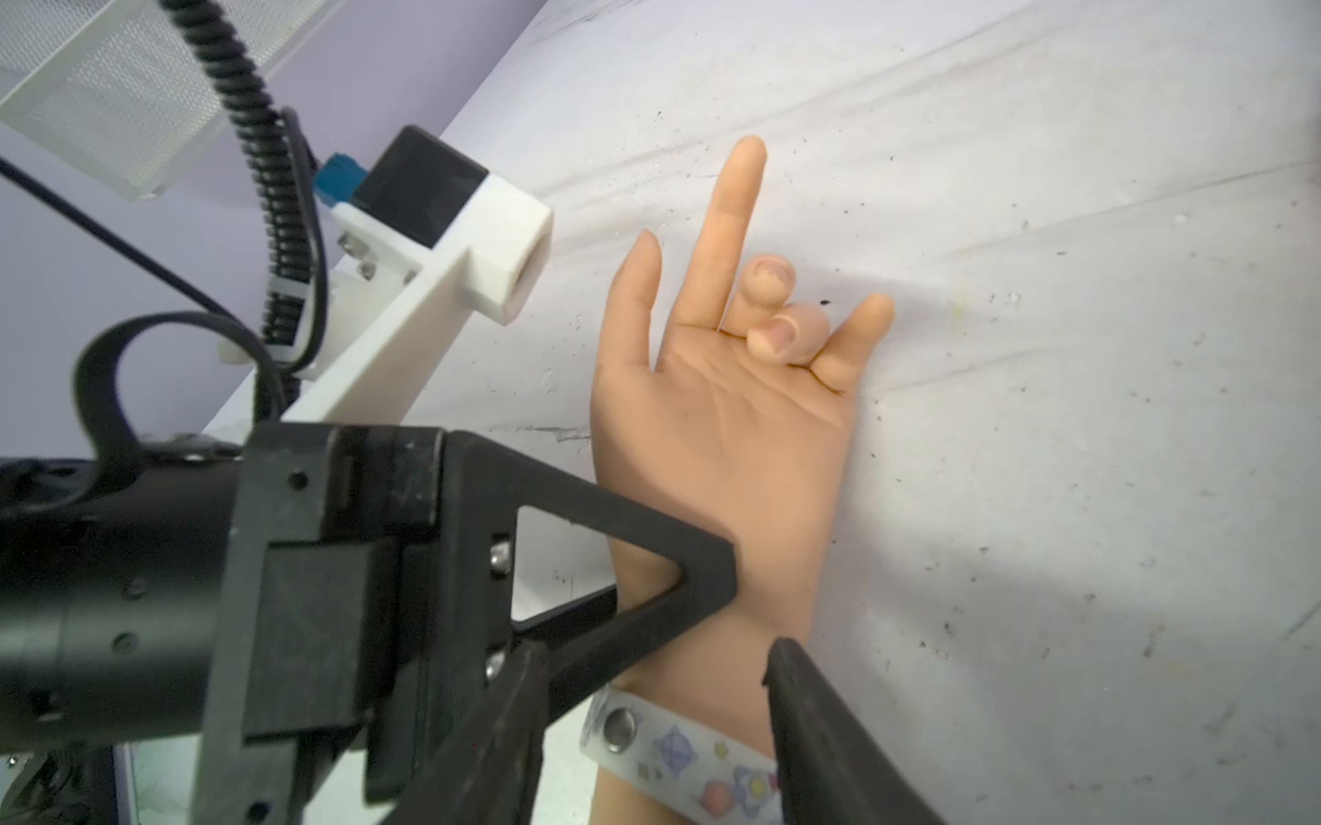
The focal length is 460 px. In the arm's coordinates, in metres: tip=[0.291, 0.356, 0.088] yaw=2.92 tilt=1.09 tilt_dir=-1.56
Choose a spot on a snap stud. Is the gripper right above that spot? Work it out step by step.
Snap stud: at (620, 722)
Going straight down, the gripper lands at: (713, 683)
Gap right in the image ~ -0.023 m
Gap up in the image ~ -0.009 m
Image right, in the arm's axes = (cos(yaw), sin(yaw)) = (cos(2.92), sin(2.92)) = (-0.976, 0.220)
Image up, in the arm's axes = (-sin(yaw), cos(yaw)) = (-0.220, -0.976)
Move = gap right * image right + gap up * image up = -0.023 * (-0.976, 0.220) + (-0.009) * (-0.220, -0.976) = (0.024, 0.004) m
Target = tip + move = (0.291, 0.356) + (0.024, 0.004) = (0.315, 0.360) m
Length of the move = sqrt(0.024**2 + 0.004**2) = 0.024 m
Lined up (within 0.02 m)? 0.024 >= 0.02, so no
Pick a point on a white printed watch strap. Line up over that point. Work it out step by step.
White printed watch strap: at (680, 757)
Going straight down, the gripper lands at: (713, 683)
Gap right in the image ~ -0.008 m
Gap up in the image ~ -0.015 m
Image right, in the arm's axes = (cos(yaw), sin(yaw)) = (cos(2.92), sin(2.92)) = (-0.976, 0.220)
Image up, in the arm's axes = (-sin(yaw), cos(yaw)) = (-0.220, -0.976)
Move = gap right * image right + gap up * image up = -0.008 * (-0.976, 0.220) + (-0.015) * (-0.220, -0.976) = (0.011, 0.013) m
Target = tip + move = (0.291, 0.356) + (0.011, 0.013) = (0.302, 0.369) m
Length of the move = sqrt(0.011**2 + 0.013**2) = 0.017 m
Already lined up (within 0.02 m)? 0.017 < 0.02, so yes
